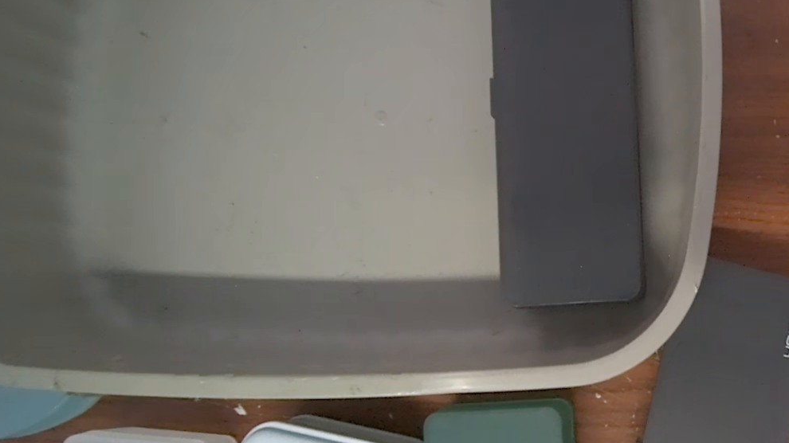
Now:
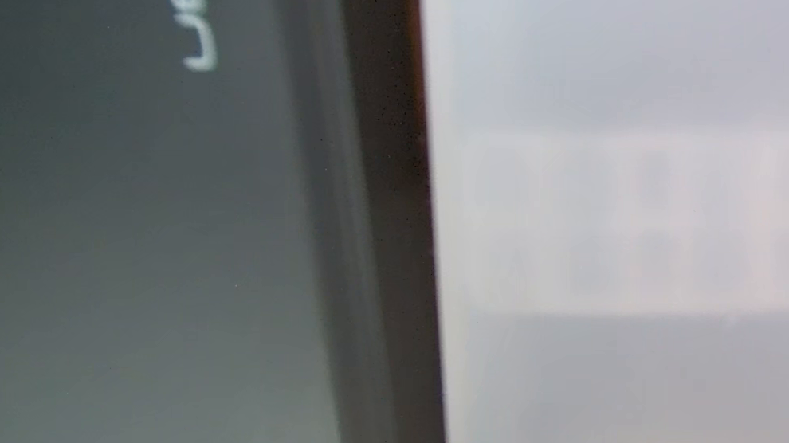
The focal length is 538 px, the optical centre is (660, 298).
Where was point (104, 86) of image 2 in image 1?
[749, 362]
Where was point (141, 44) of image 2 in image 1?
[763, 356]
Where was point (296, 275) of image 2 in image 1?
[780, 417]
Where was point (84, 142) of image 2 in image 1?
[738, 373]
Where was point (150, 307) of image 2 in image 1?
[735, 416]
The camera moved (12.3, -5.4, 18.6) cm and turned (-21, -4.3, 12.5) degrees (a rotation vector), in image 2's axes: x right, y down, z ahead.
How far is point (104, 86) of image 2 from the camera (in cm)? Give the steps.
In image 1: (749, 362)
Lens distortion: small, but non-square pixels can throw off triangulation
Depth ≈ 6.3 cm
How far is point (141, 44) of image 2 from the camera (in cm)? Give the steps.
In image 1: (763, 356)
Lens distortion: small, but non-square pixels can throw off triangulation
Depth ≈ 6.1 cm
